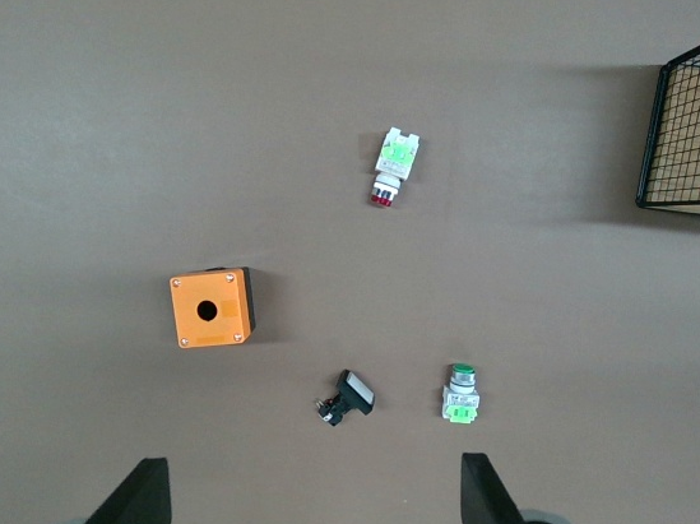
What is the depth value of the spot at (464, 516)? In mm, please. Roughly is fine. Don't use digits. -> One hundred forty-two millimetres.
What's the camera's distance to the spot at (664, 116)? In mm, please. Roughly is fine. Don't use digits. -> Five hundred forty-seven millimetres.
How distant is the spot at (464, 516) from the spot at (264, 309)? In mm, please. Roughly is fine. Don't use digits. -> Four hundred sixty millimetres.
How much distance separates the camera from the spot at (346, 168)? In mm, please. Roughly is fine. Don't use digits. -> Five hundred sixty-four millimetres.
